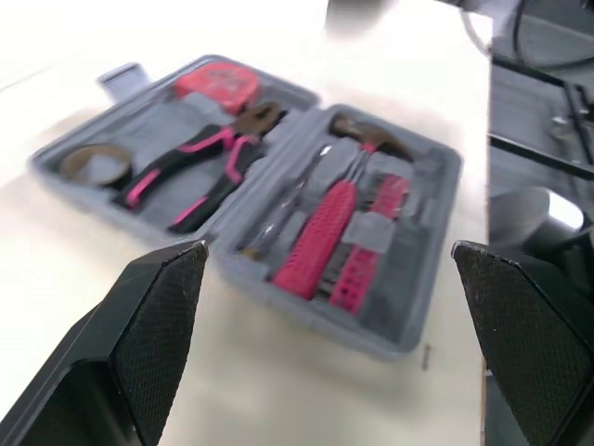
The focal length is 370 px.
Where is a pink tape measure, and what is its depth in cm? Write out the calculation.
Position in the image: (217, 82)
Opposite edges: (188, 74), (256, 97)
Apparent size = sqrt((256 - 188)**2 + (97 - 74)**2) = 72 px
Actual size ~ 6.1 cm
Distance = focal length * actual size / apparent size = 370 * 6.1 / 72 = 31.3 cm
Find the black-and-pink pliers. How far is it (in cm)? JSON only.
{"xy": [239, 162], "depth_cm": 25.1}
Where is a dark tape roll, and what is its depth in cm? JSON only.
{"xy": [96, 163], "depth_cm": 23.6}
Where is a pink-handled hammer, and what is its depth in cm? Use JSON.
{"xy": [320, 237], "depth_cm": 22.1}
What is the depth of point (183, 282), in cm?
8.3
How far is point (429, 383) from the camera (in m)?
0.19
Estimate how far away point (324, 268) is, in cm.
21.1
